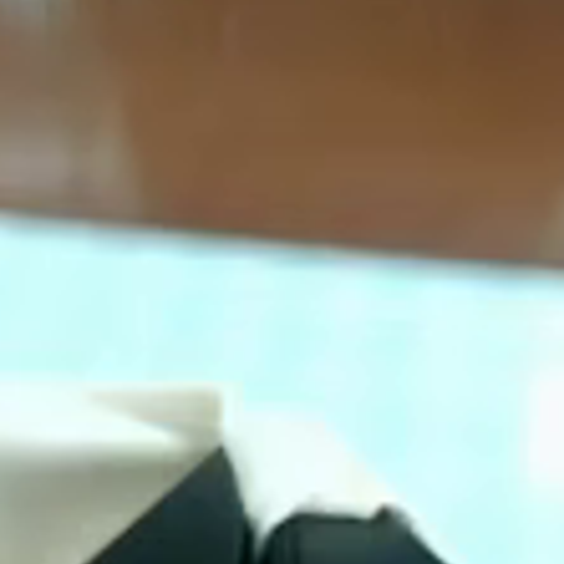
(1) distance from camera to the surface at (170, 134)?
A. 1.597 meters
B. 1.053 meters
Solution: B. 1.053 meters
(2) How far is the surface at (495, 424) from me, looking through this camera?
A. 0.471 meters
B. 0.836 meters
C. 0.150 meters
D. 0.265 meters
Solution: B. 0.836 meters
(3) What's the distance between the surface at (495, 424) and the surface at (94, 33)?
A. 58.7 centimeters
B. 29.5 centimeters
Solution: A. 58.7 centimeters
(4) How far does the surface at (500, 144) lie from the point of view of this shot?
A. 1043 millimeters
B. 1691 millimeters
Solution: A. 1043 millimeters
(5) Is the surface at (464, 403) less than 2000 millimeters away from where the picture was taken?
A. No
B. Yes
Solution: B. Yes
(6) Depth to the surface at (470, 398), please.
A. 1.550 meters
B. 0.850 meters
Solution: B. 0.850 meters
